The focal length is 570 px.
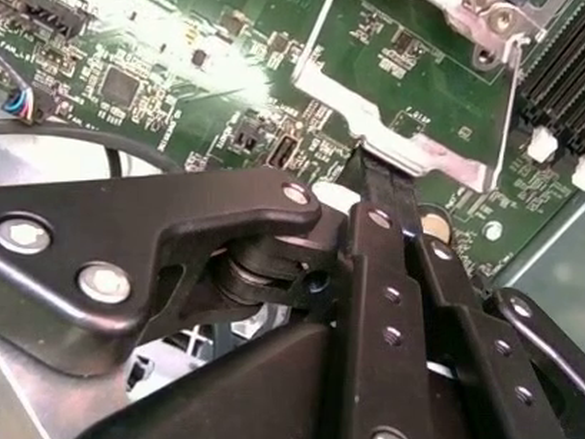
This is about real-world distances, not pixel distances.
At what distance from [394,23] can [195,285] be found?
0.382 feet

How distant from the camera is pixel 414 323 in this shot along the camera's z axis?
0.088 m

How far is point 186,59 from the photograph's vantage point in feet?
0.631

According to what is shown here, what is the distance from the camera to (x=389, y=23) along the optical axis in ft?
0.595

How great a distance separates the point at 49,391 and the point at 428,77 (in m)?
0.158

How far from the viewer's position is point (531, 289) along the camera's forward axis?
21.1 cm

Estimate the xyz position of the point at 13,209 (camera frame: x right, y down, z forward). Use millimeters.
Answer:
(-36, -1, 76)

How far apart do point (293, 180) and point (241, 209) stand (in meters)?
0.021

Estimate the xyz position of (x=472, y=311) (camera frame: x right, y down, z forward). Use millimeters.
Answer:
(33, 17, 101)

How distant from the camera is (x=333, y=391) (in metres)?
0.072

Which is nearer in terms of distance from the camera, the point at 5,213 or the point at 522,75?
the point at 5,213

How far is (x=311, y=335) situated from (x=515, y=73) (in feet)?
0.459

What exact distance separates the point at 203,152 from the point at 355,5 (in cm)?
7.4

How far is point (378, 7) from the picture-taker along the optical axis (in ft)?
0.588

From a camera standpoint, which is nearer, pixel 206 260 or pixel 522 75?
pixel 206 260

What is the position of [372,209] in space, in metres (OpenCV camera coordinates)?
(0.018, -0.002, 0.124)

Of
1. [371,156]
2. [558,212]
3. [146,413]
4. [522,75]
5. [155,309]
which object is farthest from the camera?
[558,212]

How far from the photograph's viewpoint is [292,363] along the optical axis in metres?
0.079

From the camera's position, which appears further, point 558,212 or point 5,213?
point 558,212

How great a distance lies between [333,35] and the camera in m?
0.185

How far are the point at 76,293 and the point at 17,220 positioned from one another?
14 mm

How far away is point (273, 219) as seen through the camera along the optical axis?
106 mm

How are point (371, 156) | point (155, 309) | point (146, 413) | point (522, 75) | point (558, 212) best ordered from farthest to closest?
1. point (558, 212)
2. point (522, 75)
3. point (371, 156)
4. point (155, 309)
5. point (146, 413)
